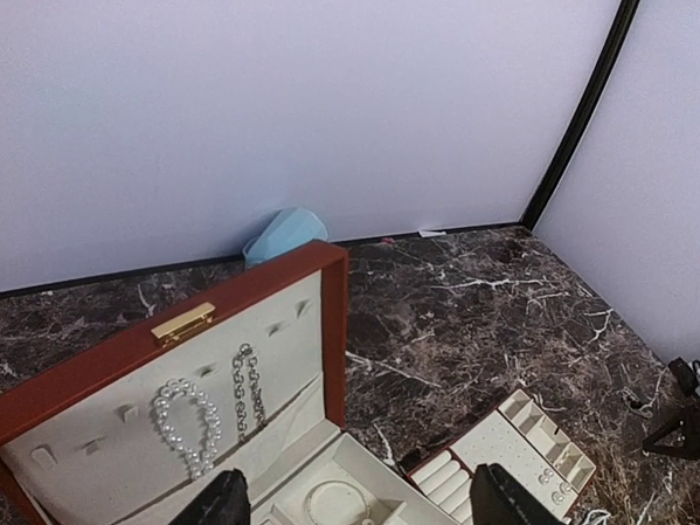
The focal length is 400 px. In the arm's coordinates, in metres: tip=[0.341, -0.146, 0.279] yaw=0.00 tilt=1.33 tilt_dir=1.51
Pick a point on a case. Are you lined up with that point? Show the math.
Case: at (80, 458)
Going straight down, the gripper lands: below the image
Offset right in the image ~ -0.117 m
Offset up in the image ~ 0.024 m
Image right, in the arm's axes = (cos(yaw), sin(yaw)) = (cos(0.00), sin(0.00)) = (1.000, 0.000)
Image up, in the arm's axes = (-sin(yaw), cos(yaw)) = (0.000, 1.000)
Move = offset right * image right + offset up * image up = -0.117 * (1.000, 0.000) + 0.024 * (0.000, 1.000) = (-0.117, 0.024) m
Goal = tip + move = (0.341, -0.146) + (-0.117, 0.024) = (0.224, -0.122) m
Distance to move = sqrt((-0.117)**2 + 0.024**2) = 0.119 m
Lined up (within 0.02 m)? 0.119 >= 0.02, so no
